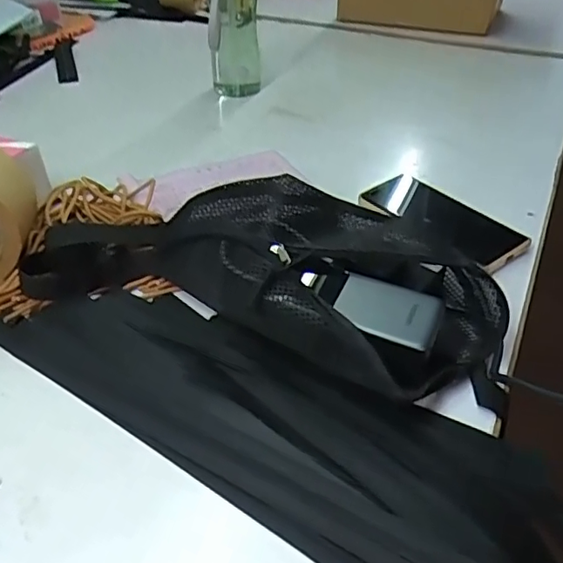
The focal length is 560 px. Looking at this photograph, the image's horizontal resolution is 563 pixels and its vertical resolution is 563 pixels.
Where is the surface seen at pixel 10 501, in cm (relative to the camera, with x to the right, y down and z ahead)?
(-16.5, 13.3, 33.9)

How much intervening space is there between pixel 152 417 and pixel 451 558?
0.206 m

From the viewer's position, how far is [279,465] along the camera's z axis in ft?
1.148

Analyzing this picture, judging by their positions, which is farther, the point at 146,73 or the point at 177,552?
the point at 146,73

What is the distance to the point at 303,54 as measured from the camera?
3.735 ft

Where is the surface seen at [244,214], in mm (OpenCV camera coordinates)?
(-33, -60, 503)

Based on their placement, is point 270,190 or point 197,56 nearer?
point 270,190

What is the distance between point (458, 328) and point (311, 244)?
0.148m

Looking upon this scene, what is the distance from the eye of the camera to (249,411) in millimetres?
374

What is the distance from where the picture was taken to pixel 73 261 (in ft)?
1.542

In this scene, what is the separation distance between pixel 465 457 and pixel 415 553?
0.248 feet

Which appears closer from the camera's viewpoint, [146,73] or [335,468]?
[335,468]

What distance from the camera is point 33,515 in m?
0.334

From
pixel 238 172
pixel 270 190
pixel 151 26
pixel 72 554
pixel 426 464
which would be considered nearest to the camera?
pixel 72 554

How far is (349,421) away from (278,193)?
0.699 feet

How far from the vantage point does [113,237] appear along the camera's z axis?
0.504 metres

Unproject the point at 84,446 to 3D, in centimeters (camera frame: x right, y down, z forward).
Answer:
(-13.0, 10.9, 36.9)

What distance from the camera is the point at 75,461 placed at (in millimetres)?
361

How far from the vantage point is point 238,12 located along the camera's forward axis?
740 mm

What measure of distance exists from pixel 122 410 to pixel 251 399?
0.090m

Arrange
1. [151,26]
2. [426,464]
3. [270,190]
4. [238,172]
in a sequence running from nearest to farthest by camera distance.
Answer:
[426,464] → [270,190] → [238,172] → [151,26]

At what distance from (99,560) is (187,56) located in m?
1.073

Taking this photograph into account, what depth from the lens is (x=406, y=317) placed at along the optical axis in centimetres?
39.2
